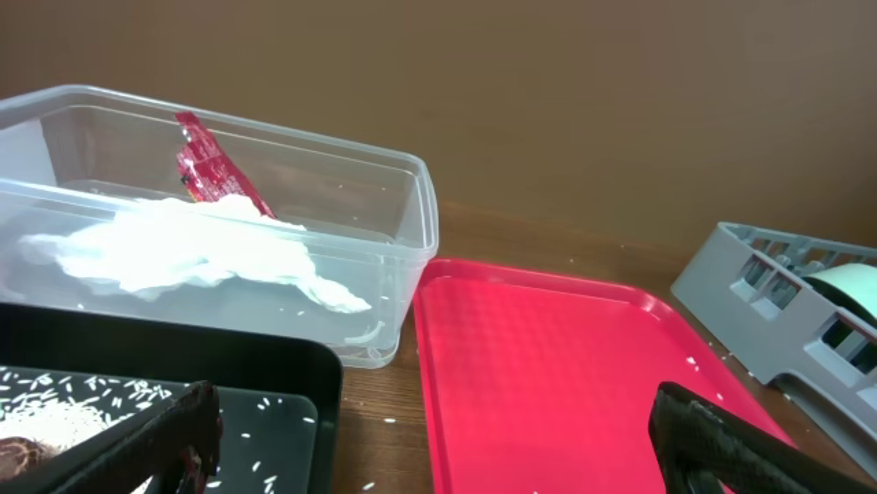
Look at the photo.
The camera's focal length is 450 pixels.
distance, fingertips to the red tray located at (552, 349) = 0.323 meters.
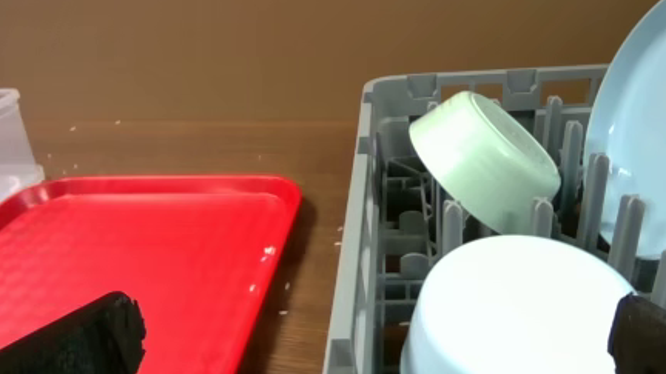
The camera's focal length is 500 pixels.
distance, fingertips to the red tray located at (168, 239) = 0.387 meters.
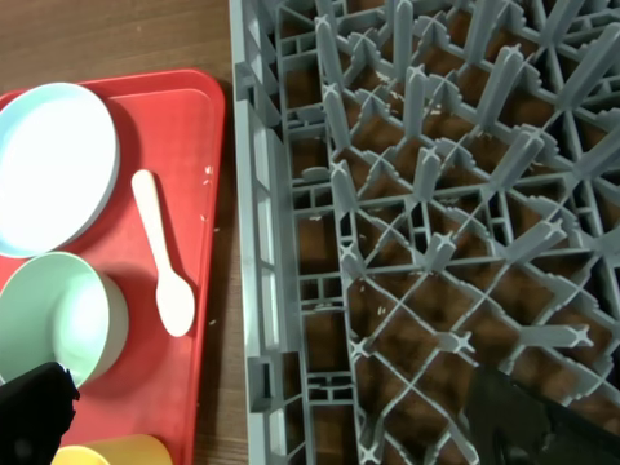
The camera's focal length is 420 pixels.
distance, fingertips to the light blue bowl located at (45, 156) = 0.429 meters.
